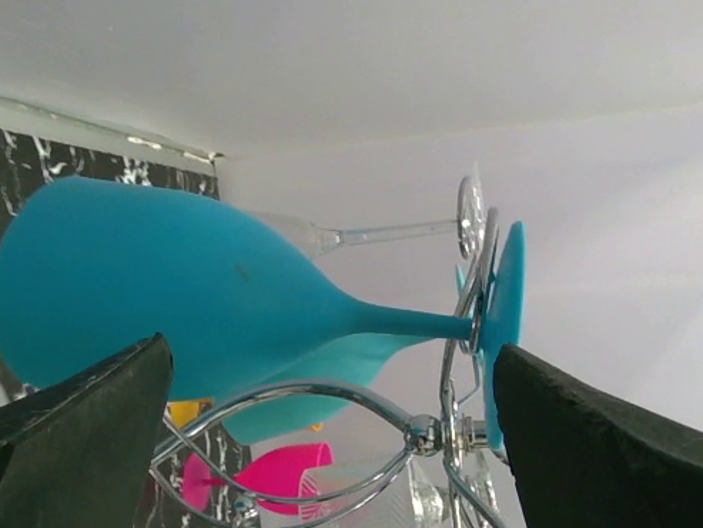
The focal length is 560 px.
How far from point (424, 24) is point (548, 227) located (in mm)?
470

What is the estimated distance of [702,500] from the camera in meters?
0.062

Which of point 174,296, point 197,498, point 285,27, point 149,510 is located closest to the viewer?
point 174,296

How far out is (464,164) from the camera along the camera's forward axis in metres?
0.848

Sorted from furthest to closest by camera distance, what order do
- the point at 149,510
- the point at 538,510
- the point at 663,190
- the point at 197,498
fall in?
the point at 663,190 > the point at 197,498 > the point at 149,510 > the point at 538,510

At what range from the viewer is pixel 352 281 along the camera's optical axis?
87.9 cm

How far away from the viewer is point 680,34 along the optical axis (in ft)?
1.686

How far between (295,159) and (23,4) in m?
0.591

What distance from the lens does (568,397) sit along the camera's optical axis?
0.100 meters

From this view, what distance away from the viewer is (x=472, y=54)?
20.57 inches

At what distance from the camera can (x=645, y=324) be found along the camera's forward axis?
799 millimetres

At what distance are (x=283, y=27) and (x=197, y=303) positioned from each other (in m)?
0.295

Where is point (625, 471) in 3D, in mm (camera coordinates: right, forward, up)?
(39, 79, -29)

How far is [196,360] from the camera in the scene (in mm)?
180

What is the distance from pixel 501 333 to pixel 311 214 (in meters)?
0.748

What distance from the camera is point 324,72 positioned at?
0.526 m

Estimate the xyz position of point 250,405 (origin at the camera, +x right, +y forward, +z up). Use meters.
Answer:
(-0.057, 0.314, -0.080)

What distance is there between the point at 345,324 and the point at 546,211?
2.309 ft

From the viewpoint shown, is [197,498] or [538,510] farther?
[197,498]

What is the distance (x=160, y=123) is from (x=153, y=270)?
496mm

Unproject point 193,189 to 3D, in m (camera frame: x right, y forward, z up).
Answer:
(-0.217, 0.762, 0.102)

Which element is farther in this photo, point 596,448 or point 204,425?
point 204,425

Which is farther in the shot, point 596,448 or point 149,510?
point 149,510
